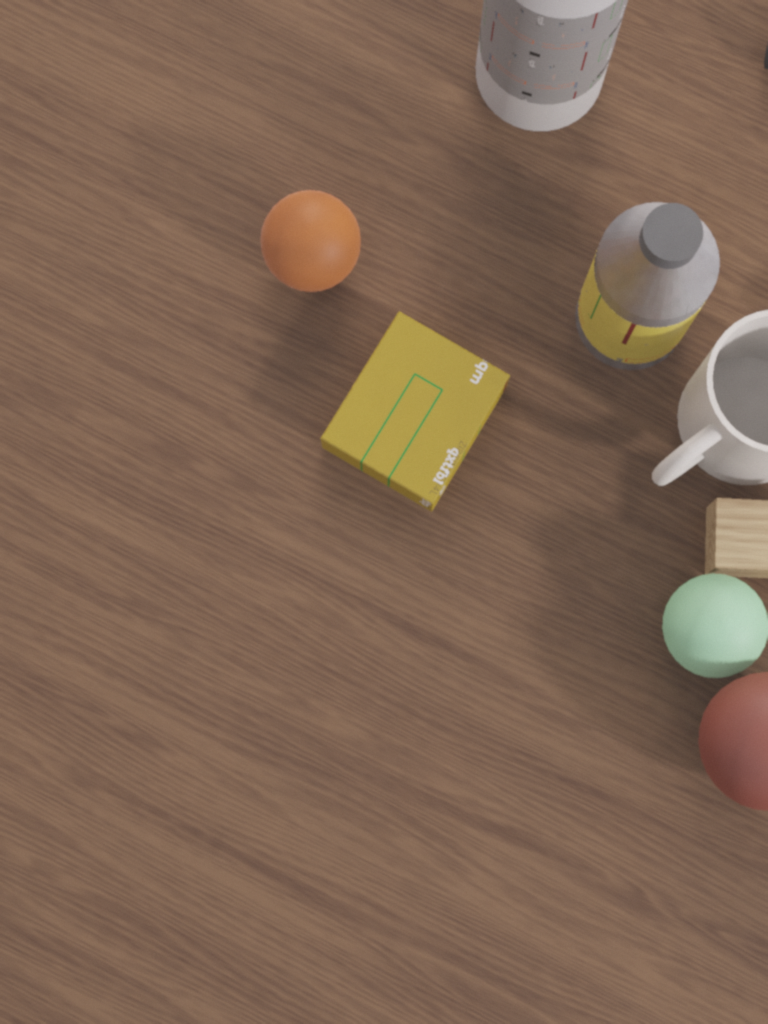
1. What's the depth to the box @ (x=414, y=411)?
Estimated at 977 mm.
2. What distance is point (x=208, y=471) from the camera at?
Around 999 mm.
3. Estimate depth: the mug @ (x=735, y=402).
The mug @ (x=735, y=402) sits about 1002 mm away.
4. Straight-line distance, the ball @ (x=715, y=625) to the box @ (x=414, y=411)?
It comes to 203 mm.
